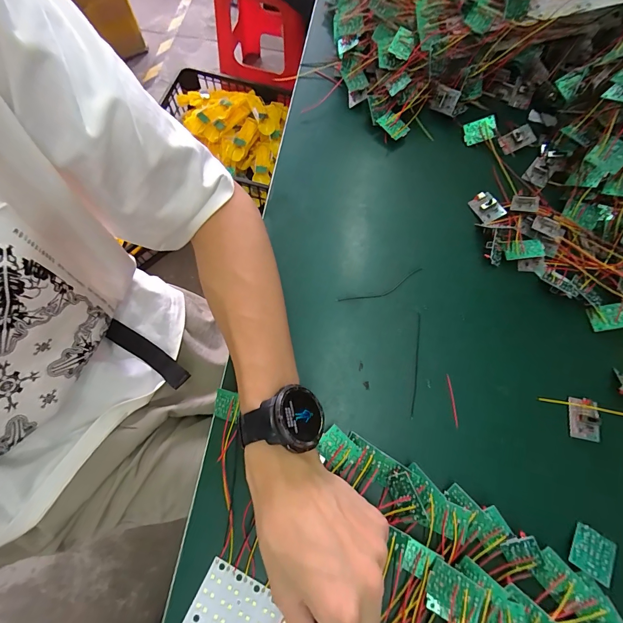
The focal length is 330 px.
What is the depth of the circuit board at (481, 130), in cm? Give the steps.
Opposite edges: (463, 137), (496, 125)
Real span ≈ 4.4 cm
Span in the image = √((496 − 463)² + (137 − 125)²) = 35 px
Distance = focal length × real span / span in the image = 330 × 4.4 / 35 = 41.5 cm
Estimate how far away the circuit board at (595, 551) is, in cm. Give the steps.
Opposite edges: (577, 522), (608, 588)
Real span ≈ 5.8 cm
Span in the image = √((608 − 577)² + (588 − 522)²) = 73 px
Distance = focal length × real span / span in the image = 330 × 5.8 / 73 = 26.2 cm
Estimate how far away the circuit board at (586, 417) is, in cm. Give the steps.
Opposite edges: (585, 398), (584, 440)
Real span ≈ 4.0 cm
Span in the image = √((585 − 584)² + (440 − 398)²) = 42 px
Distance = focal length × real span / span in the image = 330 × 4.0 / 42 = 31.4 cm
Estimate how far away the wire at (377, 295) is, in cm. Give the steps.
Opposite edges: (337, 301), (422, 269)
Real span ≈ 9.5 cm
Span in the image = √((422 − 337)² + (301 − 269)²) = 91 px
Distance = focal length × real span / span in the image = 330 × 9.5 / 91 = 34.5 cm
